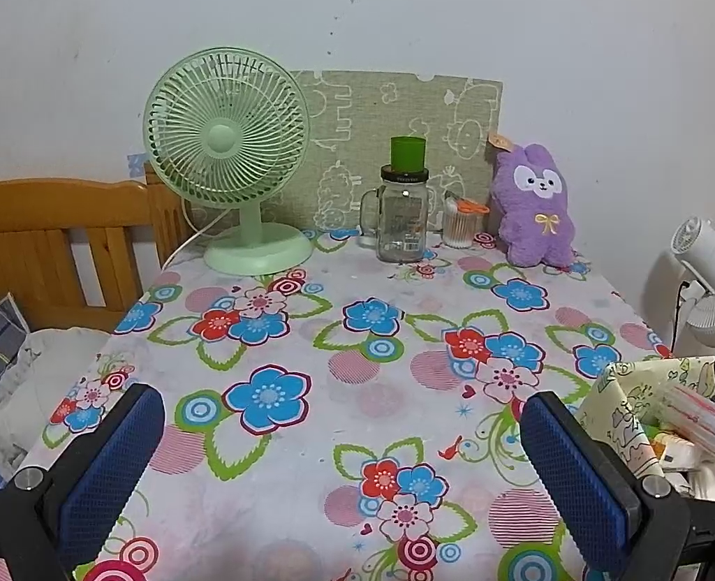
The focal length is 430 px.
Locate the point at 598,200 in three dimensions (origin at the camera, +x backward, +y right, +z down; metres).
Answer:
(-0.764, 0.493, -0.175)

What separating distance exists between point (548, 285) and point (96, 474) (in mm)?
638

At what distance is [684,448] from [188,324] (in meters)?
0.532

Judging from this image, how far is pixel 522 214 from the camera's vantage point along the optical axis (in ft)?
2.132

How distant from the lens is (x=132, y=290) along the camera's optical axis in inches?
31.82

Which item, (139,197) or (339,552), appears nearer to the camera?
(339,552)

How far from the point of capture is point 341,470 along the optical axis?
33.0 centimetres

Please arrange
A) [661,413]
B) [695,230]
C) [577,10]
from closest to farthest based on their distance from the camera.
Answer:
[661,413] < [577,10] < [695,230]

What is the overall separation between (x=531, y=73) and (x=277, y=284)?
1.862 ft

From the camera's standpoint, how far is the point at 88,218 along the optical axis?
2.371ft

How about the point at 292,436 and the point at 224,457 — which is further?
the point at 292,436

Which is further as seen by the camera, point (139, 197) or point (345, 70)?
point (139, 197)

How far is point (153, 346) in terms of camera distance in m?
0.459

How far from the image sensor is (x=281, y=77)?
1.534 feet

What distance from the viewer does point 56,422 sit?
33.6 cm

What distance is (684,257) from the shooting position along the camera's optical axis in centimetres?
67.4

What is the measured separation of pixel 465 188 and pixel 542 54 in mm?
294

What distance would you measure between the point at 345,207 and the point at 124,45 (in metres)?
0.519

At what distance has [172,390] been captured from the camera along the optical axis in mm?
400

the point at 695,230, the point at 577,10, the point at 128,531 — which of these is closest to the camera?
the point at 128,531

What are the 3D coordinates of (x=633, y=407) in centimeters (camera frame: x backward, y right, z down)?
(-30.0, 23.3, 10.2)

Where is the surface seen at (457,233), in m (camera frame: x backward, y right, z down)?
(-0.715, 0.171, -0.095)

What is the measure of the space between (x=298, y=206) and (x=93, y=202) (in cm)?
40.8
